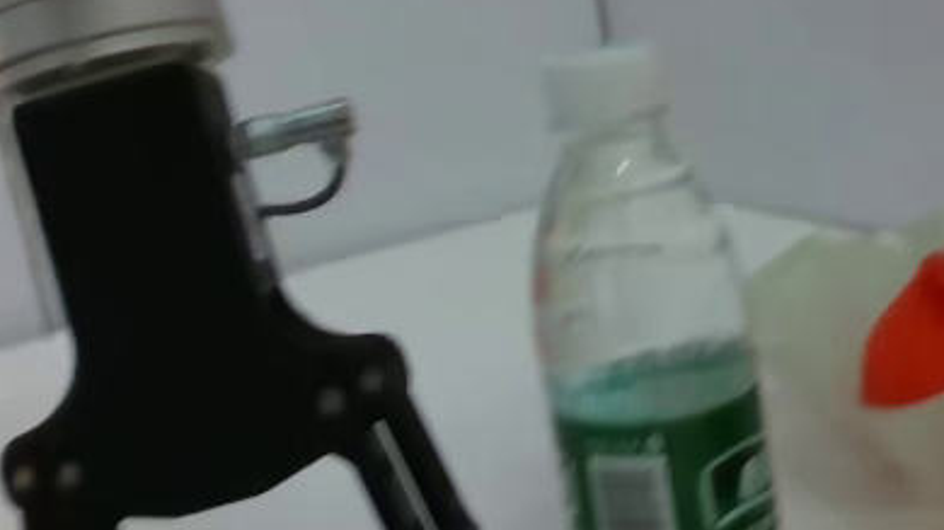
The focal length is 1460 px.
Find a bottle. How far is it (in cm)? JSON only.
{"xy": [642, 332], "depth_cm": 38.1}
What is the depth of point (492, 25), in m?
0.979
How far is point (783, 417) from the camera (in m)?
0.580
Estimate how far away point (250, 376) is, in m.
0.323
